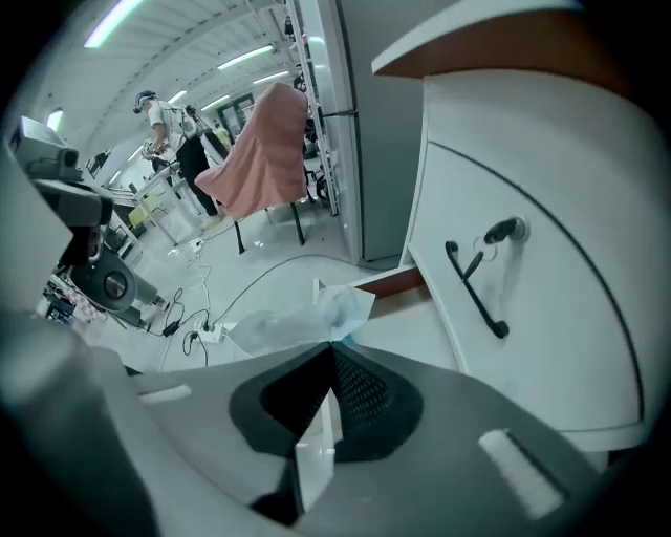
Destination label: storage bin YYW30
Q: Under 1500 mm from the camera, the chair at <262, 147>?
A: yes
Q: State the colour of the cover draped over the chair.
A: The cover on the chair is pink.
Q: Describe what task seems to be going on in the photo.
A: The gripper seems to be handling a clear plastic bag or wrapper at an open drawer of a white cabinet.
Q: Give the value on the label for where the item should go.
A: YYW30
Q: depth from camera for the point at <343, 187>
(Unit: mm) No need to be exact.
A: 596 mm
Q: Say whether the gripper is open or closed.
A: Closed, at least at the tips
